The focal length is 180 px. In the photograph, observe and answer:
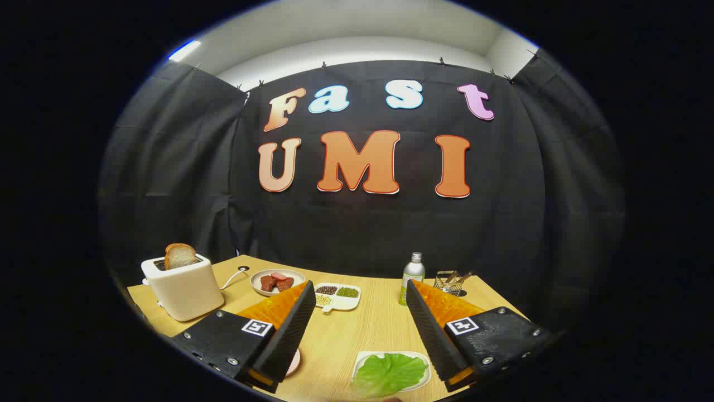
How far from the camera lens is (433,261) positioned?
2.359 feet

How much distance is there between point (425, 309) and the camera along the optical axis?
0.093 meters

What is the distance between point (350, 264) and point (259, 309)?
76.7 cm

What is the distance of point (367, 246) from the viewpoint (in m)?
0.789

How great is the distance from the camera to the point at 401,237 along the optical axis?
748mm

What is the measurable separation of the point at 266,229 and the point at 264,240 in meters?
0.091

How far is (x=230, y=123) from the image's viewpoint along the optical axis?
904mm

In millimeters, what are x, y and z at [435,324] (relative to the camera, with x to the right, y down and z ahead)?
(39, 71, 74)

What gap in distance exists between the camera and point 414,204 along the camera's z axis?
2.387ft

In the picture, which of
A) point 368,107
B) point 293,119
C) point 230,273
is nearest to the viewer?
point 230,273

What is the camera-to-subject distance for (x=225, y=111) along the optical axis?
834 millimetres

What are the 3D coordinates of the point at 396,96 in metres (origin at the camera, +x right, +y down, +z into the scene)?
(0.167, -0.623, 0.716)

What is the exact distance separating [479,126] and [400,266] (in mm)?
818

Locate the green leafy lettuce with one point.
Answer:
(389, 373)

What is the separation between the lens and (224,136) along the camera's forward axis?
89.3 centimetres

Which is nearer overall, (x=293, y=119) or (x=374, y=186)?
(x=374, y=186)

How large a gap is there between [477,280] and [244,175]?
1.397 meters

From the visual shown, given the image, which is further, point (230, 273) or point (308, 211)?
point (308, 211)
